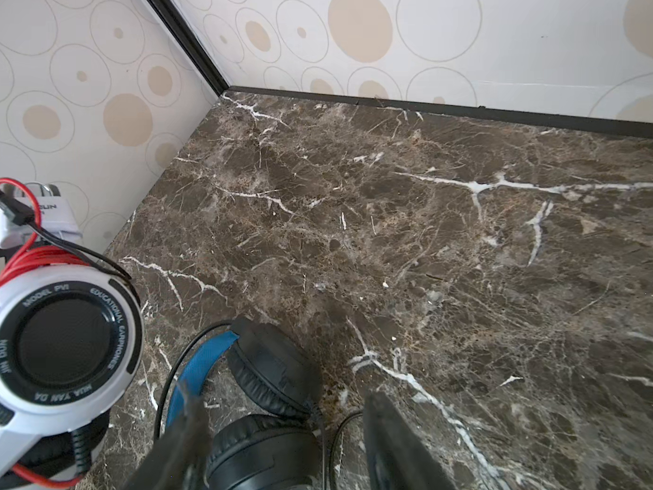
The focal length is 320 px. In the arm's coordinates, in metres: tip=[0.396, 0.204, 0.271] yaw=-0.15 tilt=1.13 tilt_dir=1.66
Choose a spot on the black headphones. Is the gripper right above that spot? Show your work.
Black headphones: at (263, 458)
Spot straight below the gripper: (412, 447)
Error right in the image ≈ -0.102 m
Error up in the image ≈ -0.007 m
Image right, in the arm's axes = (cos(yaw), sin(yaw)) = (cos(-0.15), sin(-0.15)) = (0.989, -0.149)
Image up, in the arm's axes = (-sin(yaw), cos(yaw)) = (0.149, 0.989)
Move = error right × image right + error up × image up = -0.102 × (0.989, -0.149) + (-0.007) × (0.149, 0.989) = (-0.102, 0.008) m
Target = tip + move = (0.396, 0.204) + (-0.102, 0.008) = (0.294, 0.212) m
Length of the move = √((-0.102)² + 0.008²) = 0.102 m
Lined up (within 0.02 m)? 0.102 ≥ 0.02, so no
